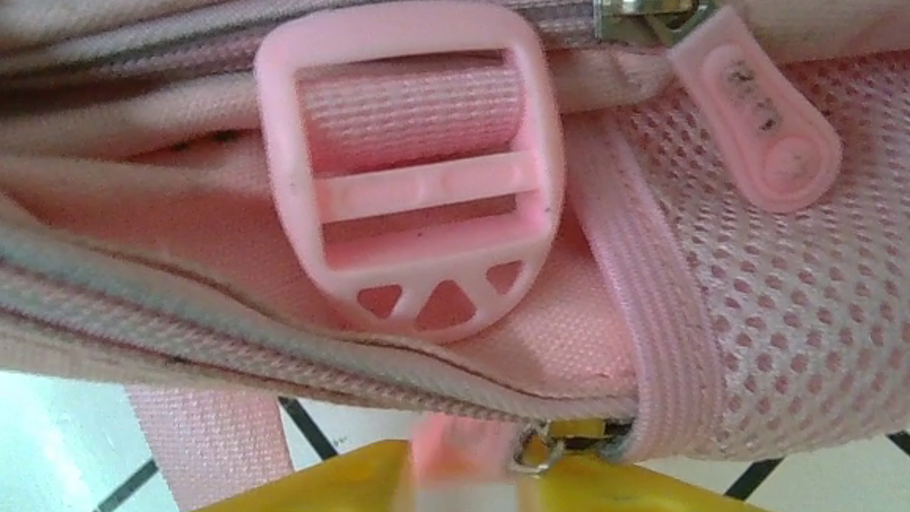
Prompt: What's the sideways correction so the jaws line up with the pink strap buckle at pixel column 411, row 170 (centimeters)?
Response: Left: 0.6 cm

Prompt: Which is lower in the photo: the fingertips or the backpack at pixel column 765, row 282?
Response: The fingertips

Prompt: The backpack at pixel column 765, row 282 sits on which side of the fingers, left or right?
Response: Right

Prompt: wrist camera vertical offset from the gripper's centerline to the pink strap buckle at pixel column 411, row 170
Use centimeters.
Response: Up: 4.9 cm

